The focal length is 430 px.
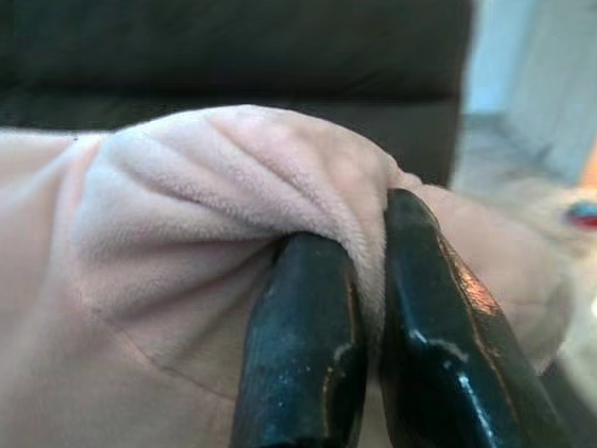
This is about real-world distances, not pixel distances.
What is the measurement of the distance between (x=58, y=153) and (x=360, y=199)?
0.085 m

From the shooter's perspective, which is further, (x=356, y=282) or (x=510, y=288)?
(x=510, y=288)

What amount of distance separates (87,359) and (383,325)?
0.058 meters

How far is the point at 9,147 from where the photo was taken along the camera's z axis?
0.114m

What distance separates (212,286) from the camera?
0.084 meters

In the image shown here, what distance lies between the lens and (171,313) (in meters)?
0.083

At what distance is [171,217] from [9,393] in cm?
4.8

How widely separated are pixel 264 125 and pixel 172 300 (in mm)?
39

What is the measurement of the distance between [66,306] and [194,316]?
26 mm

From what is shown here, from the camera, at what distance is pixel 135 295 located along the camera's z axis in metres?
0.081

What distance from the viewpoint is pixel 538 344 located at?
0.320 ft

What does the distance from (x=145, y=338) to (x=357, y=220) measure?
0.048 metres

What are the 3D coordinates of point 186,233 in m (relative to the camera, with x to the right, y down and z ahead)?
(-0.021, 0.001, 0.077)

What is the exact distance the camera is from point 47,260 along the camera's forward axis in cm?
8.9

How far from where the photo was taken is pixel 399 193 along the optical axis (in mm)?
83

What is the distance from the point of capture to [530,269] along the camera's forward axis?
103mm

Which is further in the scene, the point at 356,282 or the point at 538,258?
the point at 538,258

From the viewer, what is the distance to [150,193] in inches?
3.19

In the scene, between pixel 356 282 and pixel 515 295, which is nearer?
pixel 356 282

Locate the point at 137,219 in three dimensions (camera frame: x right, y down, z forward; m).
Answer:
(-0.030, -0.001, 0.079)

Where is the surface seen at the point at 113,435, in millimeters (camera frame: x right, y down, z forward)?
(-37, 42, 83)
